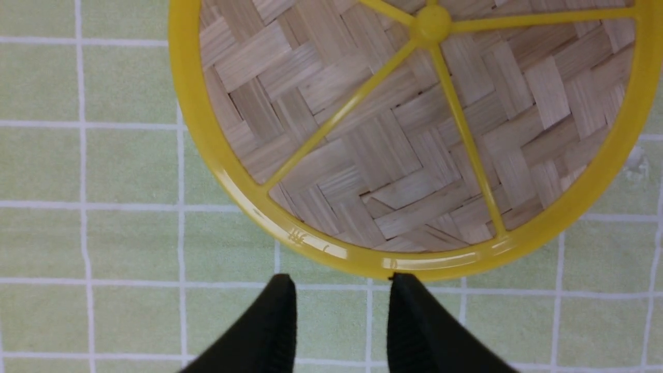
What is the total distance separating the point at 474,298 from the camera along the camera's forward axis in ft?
0.788

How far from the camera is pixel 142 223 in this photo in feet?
0.753

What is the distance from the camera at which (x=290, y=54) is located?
0.200 m

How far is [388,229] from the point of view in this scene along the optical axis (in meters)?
0.214

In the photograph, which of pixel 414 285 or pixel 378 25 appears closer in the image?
pixel 414 285

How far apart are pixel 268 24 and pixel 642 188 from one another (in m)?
0.200

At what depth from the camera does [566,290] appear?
24.1cm

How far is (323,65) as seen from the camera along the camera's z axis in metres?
0.200

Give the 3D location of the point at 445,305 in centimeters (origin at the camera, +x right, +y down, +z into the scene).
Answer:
(5.7, 5.8, 24.0)

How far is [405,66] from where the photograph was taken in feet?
0.655

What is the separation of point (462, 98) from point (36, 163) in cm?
20.1

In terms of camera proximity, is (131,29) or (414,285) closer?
(414,285)

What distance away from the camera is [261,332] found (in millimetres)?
86

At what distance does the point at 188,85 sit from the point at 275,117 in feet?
0.133

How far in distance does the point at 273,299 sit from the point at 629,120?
0.646 feet

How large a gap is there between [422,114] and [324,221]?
0.211 feet

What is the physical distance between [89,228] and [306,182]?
0.111 meters

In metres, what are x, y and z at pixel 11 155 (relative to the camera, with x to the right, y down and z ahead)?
(-0.154, -0.017, 0.224)

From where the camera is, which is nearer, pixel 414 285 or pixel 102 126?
pixel 414 285

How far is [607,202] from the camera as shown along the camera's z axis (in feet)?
0.777

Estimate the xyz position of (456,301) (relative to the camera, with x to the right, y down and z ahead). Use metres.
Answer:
(0.063, 0.056, 0.240)
